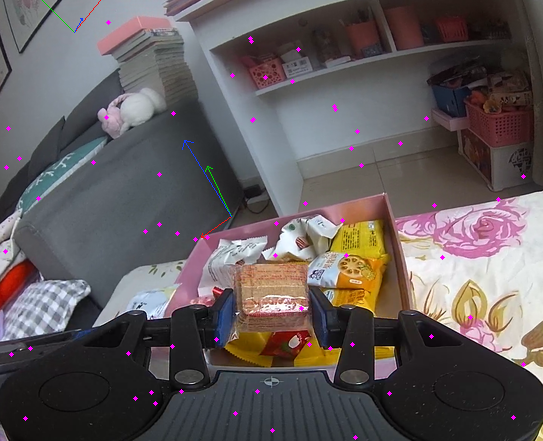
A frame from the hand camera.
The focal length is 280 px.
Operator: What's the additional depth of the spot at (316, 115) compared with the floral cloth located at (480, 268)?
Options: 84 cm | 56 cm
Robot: 84 cm
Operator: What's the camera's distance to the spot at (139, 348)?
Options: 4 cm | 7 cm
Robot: 7 cm
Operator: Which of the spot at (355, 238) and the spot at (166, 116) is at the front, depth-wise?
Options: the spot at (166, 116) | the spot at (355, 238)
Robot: the spot at (355, 238)
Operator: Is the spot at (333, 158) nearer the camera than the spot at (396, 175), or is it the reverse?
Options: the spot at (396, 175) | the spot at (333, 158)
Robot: the spot at (396, 175)
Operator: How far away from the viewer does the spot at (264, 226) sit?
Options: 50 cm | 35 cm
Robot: 35 cm
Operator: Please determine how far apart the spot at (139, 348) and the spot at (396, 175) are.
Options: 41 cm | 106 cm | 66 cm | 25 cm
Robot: 106 cm
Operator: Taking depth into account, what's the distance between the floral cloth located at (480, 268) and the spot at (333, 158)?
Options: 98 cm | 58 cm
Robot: 98 cm
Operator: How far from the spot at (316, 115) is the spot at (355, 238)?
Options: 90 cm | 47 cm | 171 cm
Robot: 90 cm
